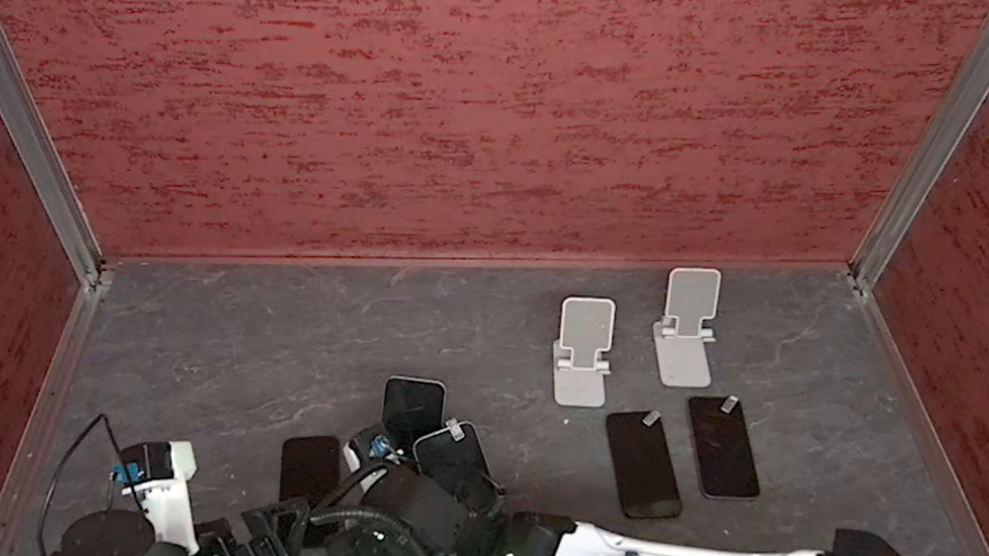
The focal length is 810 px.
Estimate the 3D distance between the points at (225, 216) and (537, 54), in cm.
51.2
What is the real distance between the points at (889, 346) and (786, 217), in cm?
24.9
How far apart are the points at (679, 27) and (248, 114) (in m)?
0.545
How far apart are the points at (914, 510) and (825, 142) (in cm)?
49.0
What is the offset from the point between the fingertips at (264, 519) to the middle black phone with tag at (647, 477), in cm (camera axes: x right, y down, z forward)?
41.2, 0.9, 27.6
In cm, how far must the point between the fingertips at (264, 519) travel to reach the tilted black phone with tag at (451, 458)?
22.3
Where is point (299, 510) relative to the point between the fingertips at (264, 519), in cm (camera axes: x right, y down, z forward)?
3.7, -1.5, -3.4
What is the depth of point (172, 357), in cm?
112.8
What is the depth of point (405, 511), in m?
0.596
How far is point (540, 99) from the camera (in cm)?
103.5
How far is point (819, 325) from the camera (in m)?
1.175
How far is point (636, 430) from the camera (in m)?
1.041
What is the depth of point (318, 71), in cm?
100.5
